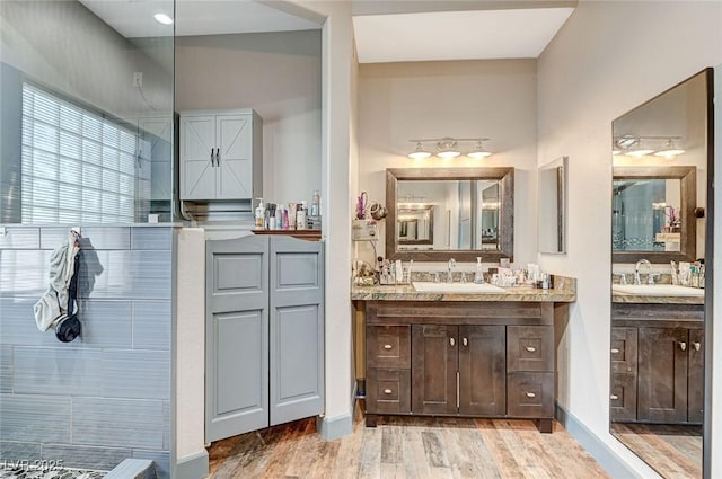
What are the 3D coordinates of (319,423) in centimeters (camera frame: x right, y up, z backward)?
(-28, -125, -256)

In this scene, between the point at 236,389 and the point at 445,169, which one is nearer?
the point at 236,389

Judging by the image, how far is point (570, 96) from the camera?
2629mm

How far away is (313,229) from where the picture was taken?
2.95m

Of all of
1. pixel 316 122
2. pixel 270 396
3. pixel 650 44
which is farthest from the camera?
pixel 316 122

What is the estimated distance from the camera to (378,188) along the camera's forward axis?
3.32m

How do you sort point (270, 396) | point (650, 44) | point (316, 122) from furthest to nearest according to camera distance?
point (316, 122), point (270, 396), point (650, 44)

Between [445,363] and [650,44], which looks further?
[445,363]

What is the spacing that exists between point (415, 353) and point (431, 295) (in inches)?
16.6

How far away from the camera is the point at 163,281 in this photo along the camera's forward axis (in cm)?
190

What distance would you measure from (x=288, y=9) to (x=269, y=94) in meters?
0.92

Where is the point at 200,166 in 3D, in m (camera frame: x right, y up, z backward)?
(-1.30, 0.59, -3.04)

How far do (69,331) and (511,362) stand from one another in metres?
2.62

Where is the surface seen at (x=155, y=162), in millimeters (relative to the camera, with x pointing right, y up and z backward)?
(-1180, 440, -2160)

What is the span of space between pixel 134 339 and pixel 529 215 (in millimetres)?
3015

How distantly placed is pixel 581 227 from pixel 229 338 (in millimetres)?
2328

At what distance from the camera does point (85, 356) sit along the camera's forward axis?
1933 mm

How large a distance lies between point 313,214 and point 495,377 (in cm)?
180

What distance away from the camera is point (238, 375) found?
7.32 feet

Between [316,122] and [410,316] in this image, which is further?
[316,122]

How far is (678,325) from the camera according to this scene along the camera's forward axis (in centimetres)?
165

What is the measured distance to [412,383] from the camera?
8.64 feet

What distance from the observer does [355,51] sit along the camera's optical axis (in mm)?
3031
